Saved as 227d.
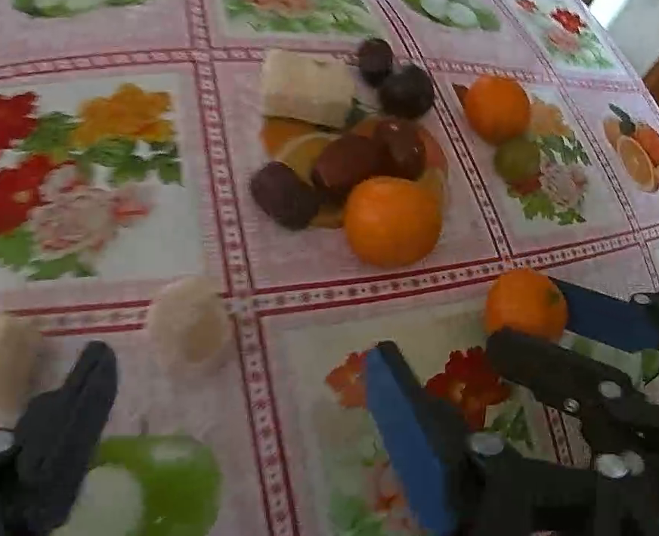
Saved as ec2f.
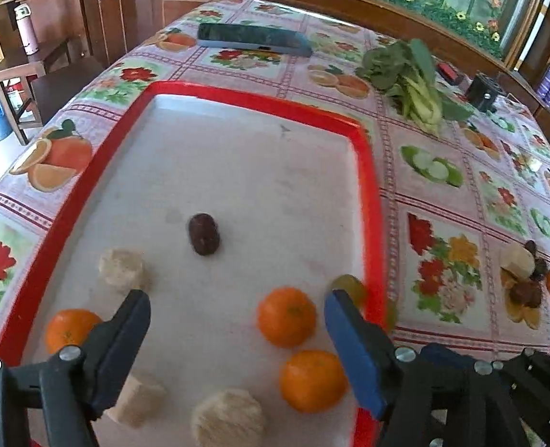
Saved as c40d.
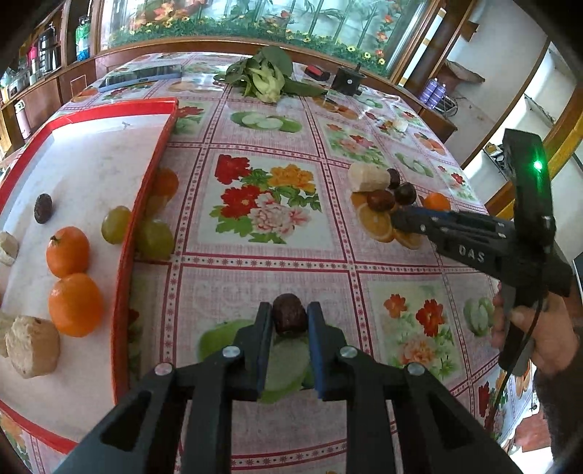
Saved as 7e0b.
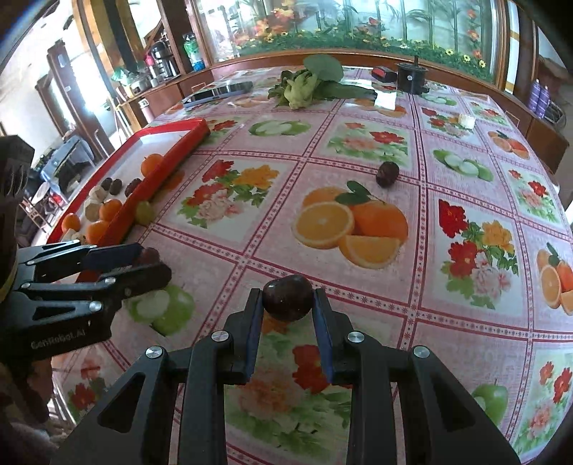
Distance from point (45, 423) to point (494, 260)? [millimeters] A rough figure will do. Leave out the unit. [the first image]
183
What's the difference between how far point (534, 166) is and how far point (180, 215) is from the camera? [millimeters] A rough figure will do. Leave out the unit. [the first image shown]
52
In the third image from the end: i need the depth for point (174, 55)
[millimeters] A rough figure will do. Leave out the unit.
313
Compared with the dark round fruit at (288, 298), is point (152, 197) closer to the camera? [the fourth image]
No
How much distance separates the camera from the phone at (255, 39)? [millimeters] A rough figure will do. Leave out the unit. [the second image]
358
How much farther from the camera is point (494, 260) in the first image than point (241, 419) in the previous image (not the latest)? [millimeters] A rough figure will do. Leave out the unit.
108
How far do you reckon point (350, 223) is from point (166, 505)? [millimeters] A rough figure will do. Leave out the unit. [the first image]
111
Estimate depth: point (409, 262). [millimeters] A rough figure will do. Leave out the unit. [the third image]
185
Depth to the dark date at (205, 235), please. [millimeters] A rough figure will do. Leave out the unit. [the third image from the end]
178
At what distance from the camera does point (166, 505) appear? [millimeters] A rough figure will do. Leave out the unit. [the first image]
123
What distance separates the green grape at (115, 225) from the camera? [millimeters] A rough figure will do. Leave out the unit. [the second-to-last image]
107
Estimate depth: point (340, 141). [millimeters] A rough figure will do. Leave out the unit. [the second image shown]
263
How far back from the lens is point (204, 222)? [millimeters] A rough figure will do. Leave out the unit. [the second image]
180
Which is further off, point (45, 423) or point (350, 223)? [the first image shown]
point (350, 223)
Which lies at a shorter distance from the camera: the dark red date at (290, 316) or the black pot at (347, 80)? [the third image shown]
dark red date
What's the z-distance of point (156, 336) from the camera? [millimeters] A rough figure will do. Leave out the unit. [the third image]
102
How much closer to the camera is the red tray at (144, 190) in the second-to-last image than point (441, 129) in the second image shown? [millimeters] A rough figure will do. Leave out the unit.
225
